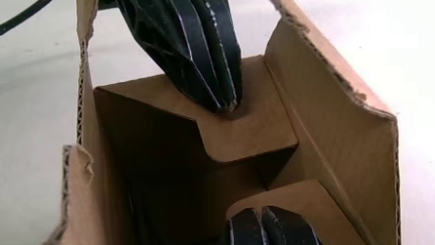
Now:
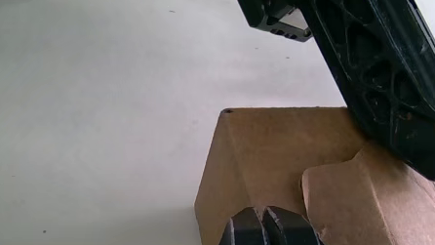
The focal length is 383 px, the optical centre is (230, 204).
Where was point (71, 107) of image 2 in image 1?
[19, 160]
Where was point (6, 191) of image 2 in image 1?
out of view
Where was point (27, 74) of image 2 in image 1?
out of view
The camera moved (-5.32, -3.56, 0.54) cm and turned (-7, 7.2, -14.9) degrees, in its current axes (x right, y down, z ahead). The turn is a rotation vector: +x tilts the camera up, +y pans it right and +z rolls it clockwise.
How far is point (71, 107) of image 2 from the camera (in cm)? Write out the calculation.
Same point in image 1: (19, 160)
Lens distortion: small
With the camera's turn undone = (19, 160) rotated by (7, -7.2, 14.9) degrees = (-29, 40)
Disparity in x = -29 - 71 = -100 px
Pixels from centre = -29 - 230 = -259 px
Depth = (focal length * move right - pixels from centre * move ahead) / disparity = (383 * (-5.32) - (-259) * 0.54) / (-100) = (-2037.56 - (-139.86)) / (-100) = -1897.7 / (-100) = 19.0 cm
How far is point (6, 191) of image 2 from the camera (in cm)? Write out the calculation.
Same point in image 1: out of view, so can't triangulate
Estimated depth ≈ 16.1 cm
